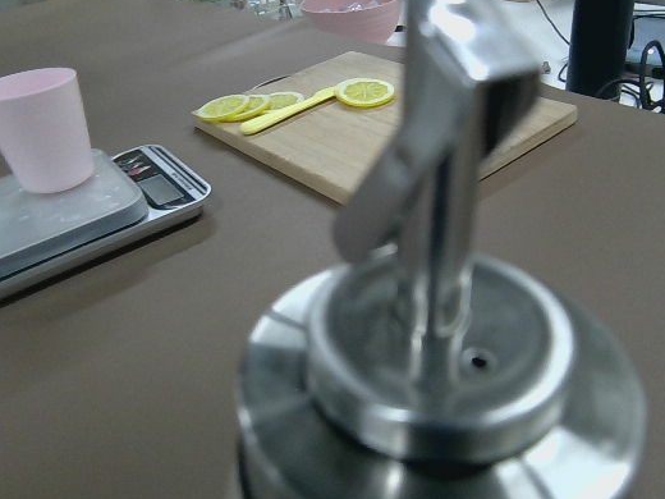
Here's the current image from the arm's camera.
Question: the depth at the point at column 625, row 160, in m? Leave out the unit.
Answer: 0.481

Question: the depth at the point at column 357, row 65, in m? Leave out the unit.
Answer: 0.708

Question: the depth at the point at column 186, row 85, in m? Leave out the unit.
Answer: 0.784

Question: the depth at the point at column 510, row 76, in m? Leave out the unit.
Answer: 0.085

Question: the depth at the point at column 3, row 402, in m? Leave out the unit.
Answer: 0.353

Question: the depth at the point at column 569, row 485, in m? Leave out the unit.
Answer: 0.102

